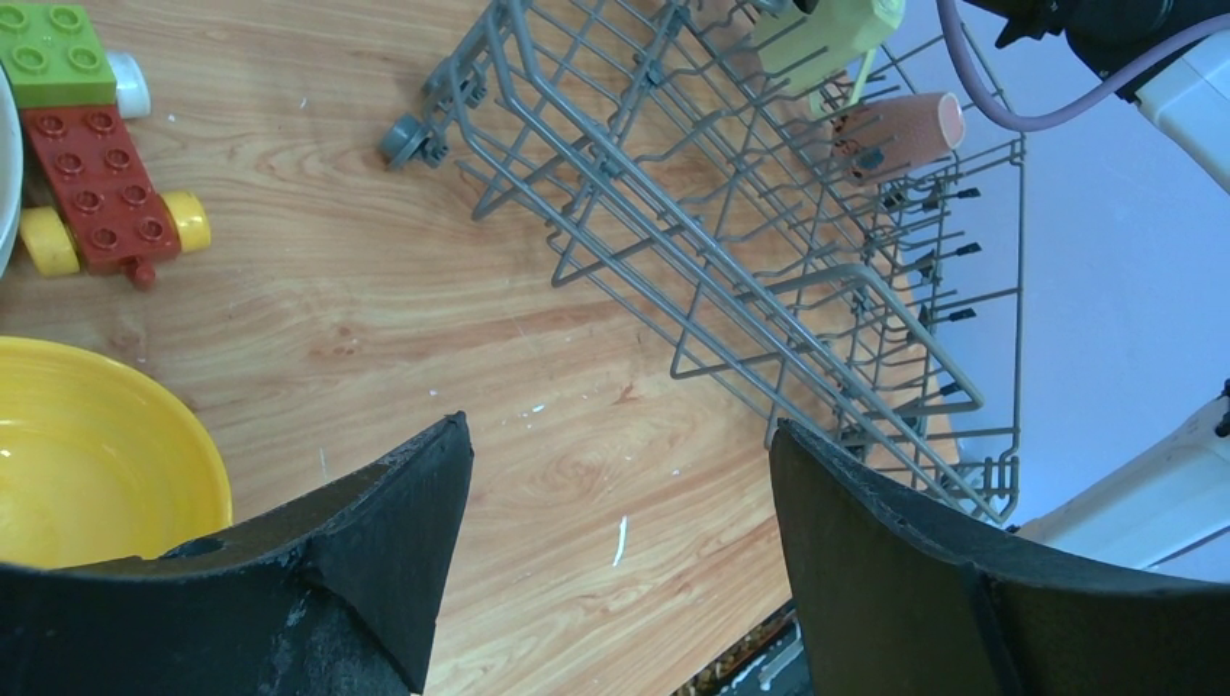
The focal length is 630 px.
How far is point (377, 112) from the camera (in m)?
0.369
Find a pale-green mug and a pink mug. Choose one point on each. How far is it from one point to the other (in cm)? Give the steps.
Pale-green mug: pixel (833, 35), depth ≈ 52.0 cm
Pink mug: pixel (900, 131), depth ≈ 58.6 cm
Gap across the image ≈ 10.2 cm
Depth gap = 58.6 − 52.0 = 6.6 cm
Straight-line distance = √(gap across the image² + depth gap²) = √(10.2² + 6.6²) = 12.1 cm
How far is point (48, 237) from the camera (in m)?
0.240
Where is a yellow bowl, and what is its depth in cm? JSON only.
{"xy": [89, 451], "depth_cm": 21.0}
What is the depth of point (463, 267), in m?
0.385
